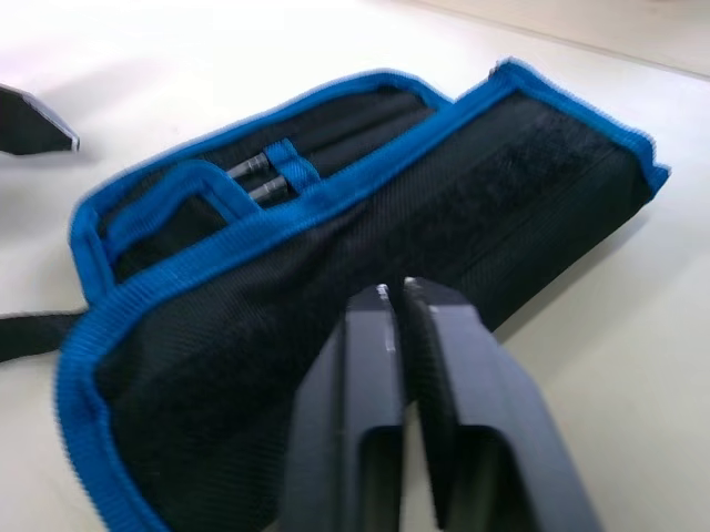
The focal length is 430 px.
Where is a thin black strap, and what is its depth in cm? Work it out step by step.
Location: (28, 335)
Opposite edges: (40, 314), (43, 352)
Span in pixels = √((43 − 40)² + (352 − 314)²) = 38 px
True span ≈ 1.2 cm
Distance = focal length × true span / span in pixels = 430 × 1.2 / 38 = 13.6 cm
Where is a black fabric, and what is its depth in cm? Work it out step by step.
Location: (526, 187)
Opposite edges: (134, 480), (565, 115)
Span in pixels = √((565 − 134)² + (480 − 115)²) = 565 px
True span ≈ 16.4 cm
Distance = focal length × true span / span in pixels = 430 × 16.4 / 565 = 12.5 cm
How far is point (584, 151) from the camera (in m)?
0.14
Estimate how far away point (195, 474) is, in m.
0.10
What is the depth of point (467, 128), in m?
0.15
